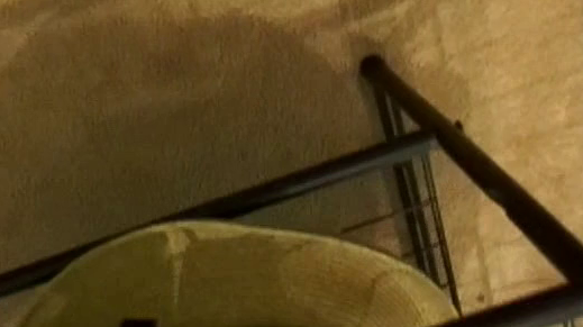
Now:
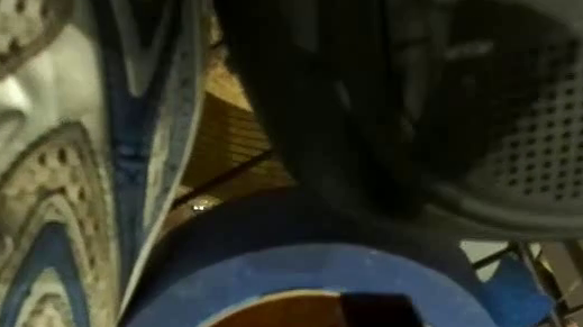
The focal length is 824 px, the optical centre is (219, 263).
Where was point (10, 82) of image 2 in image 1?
out of view
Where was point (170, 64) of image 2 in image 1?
out of view
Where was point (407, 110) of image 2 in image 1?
out of view
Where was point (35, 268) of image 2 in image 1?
out of view
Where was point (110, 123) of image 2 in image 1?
out of view
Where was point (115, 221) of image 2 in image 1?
out of view
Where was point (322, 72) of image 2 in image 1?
out of view
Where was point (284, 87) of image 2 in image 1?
out of view
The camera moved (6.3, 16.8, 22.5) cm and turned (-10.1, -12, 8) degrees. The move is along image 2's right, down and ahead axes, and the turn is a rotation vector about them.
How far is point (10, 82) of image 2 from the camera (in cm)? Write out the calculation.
Match in image 1: out of view, so can't triangulate
Depth ~ 13.7 cm
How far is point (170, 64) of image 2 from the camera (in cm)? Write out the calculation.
Match in image 1: out of view, so can't triangulate
Depth ~ 15.0 cm
